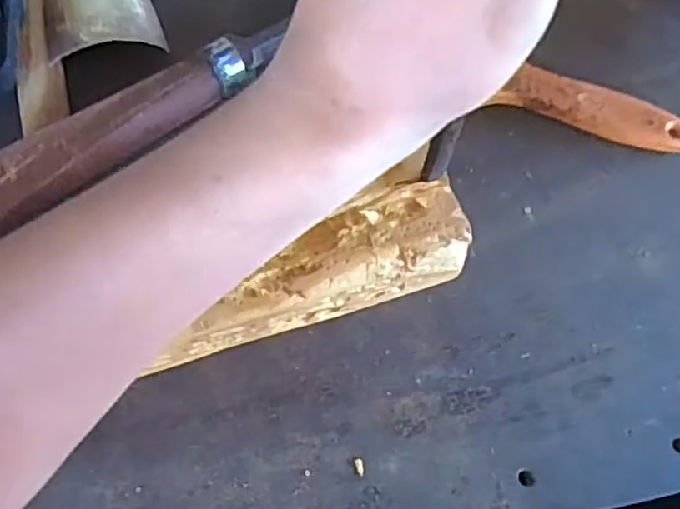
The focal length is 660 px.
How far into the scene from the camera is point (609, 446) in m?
0.29

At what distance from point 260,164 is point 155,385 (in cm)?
15.6

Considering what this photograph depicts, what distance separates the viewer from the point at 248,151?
0.17 m

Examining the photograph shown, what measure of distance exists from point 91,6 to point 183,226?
224 millimetres

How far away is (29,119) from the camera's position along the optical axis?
12.67 inches

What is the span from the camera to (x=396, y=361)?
11.62 inches

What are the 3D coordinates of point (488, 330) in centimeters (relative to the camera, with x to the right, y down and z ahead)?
(6.8, 3.6, 30.5)

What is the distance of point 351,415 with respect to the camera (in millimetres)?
284

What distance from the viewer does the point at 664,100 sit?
0.36 metres

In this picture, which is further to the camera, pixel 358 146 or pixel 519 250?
pixel 519 250

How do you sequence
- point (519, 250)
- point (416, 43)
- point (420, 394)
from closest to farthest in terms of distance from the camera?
point (416, 43), point (420, 394), point (519, 250)

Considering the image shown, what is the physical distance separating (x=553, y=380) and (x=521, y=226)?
0.08 m

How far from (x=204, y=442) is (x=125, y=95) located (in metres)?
0.17

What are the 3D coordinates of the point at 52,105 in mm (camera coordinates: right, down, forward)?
(-146, -75, 331)

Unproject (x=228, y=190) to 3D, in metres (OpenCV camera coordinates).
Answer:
(-0.029, -0.016, 0.168)

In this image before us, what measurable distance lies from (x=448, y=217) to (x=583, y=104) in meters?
0.11

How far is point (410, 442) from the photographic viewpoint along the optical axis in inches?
11.12

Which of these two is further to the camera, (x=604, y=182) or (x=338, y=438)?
(x=604, y=182)

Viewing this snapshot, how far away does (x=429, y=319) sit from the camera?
0.30m

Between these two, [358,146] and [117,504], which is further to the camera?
[117,504]

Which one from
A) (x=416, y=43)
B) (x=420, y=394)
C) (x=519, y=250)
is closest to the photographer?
(x=416, y=43)

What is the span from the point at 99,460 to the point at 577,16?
33.5 cm

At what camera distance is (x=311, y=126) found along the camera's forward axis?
6.49 inches
